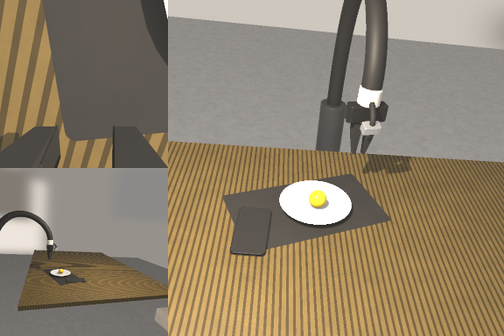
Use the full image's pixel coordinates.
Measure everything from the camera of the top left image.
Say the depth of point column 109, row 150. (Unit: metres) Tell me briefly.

Close to 0.214 metres.

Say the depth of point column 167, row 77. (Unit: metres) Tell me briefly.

Close to 0.193 metres.

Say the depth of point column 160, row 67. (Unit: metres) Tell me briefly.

Close to 0.191 metres.

